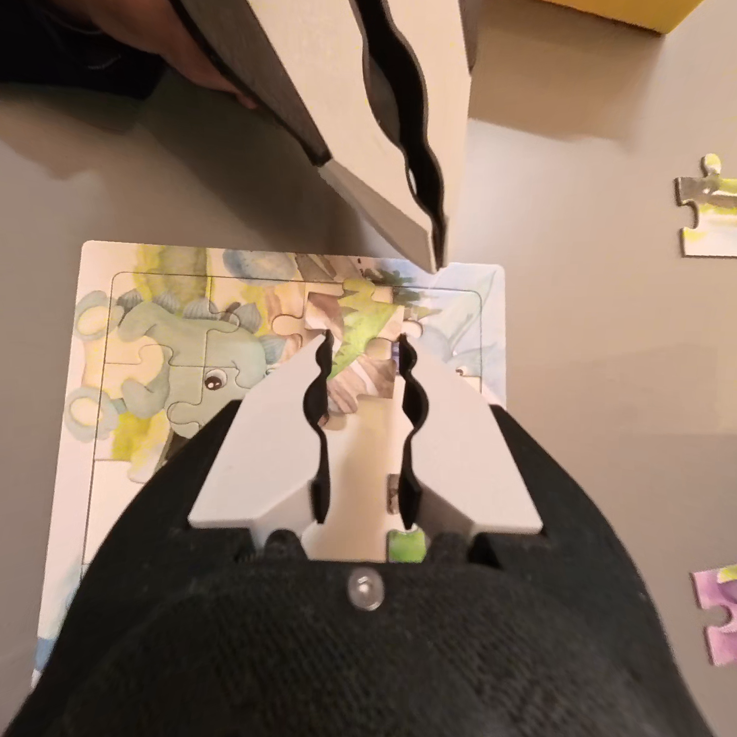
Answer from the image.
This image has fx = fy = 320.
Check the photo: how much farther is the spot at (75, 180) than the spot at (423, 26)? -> ~0.067 metres.
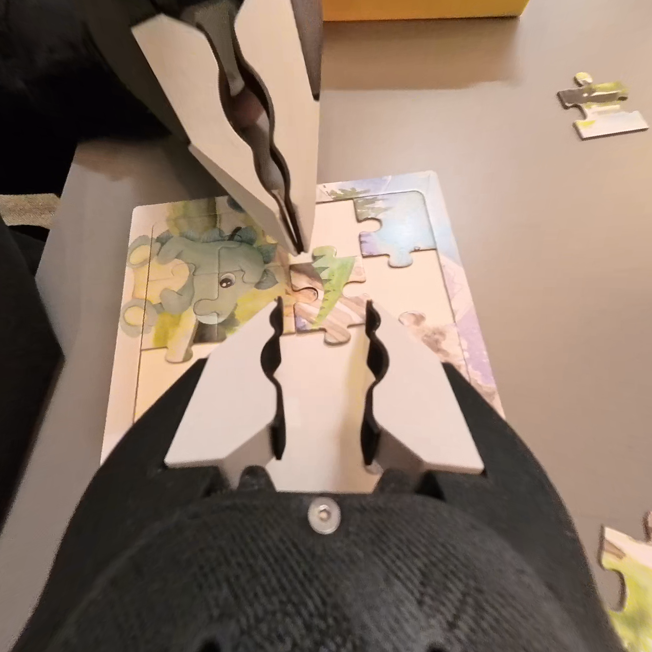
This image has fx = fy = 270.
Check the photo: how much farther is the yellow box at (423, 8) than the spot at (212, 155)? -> ~0.112 metres.
